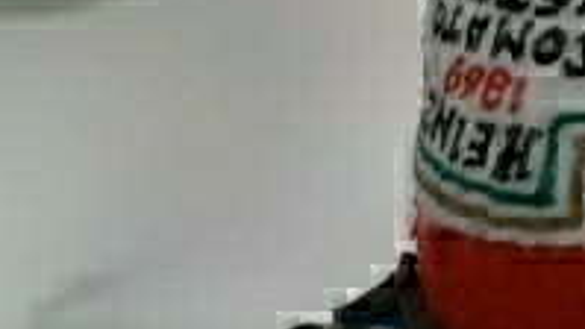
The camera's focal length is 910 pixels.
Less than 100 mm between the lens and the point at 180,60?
no
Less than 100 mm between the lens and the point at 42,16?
no
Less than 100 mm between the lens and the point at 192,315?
no
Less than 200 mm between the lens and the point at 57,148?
no
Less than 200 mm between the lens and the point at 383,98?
no
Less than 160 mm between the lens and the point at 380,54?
no
